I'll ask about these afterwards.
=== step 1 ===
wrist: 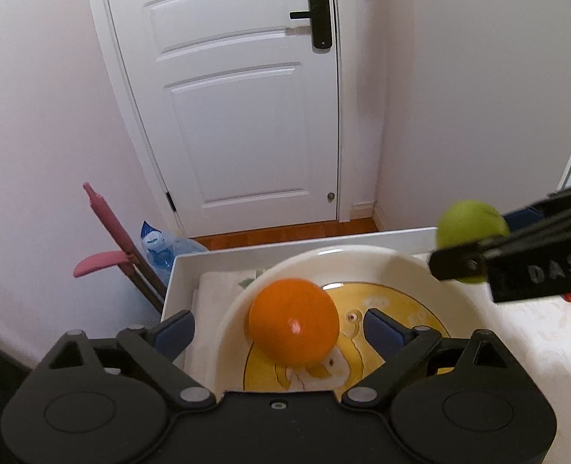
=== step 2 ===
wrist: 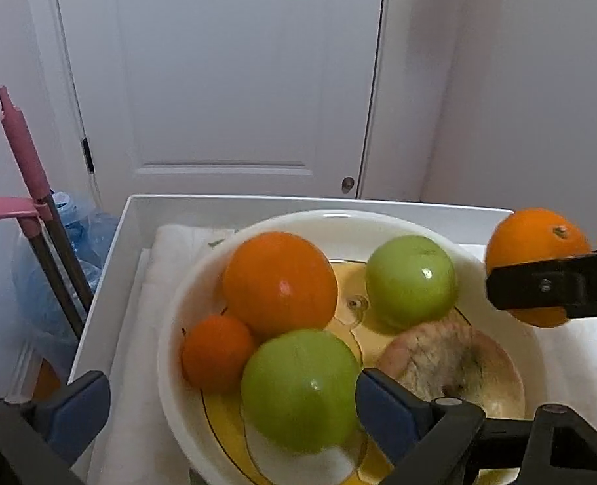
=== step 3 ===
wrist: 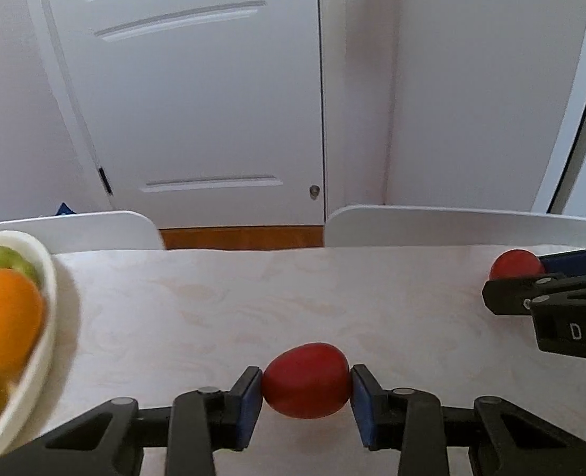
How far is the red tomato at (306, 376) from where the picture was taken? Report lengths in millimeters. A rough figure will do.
137 mm
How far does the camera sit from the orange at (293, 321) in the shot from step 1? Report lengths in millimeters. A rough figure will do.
164 mm
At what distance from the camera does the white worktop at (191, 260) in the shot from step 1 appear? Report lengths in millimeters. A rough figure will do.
233 mm
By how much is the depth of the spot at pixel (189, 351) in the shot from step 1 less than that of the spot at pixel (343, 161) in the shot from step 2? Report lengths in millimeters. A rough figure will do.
1142 mm
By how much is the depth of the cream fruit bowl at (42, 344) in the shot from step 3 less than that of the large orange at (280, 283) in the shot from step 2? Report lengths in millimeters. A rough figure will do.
69 mm
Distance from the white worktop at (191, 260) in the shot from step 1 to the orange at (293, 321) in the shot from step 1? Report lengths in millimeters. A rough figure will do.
114 mm
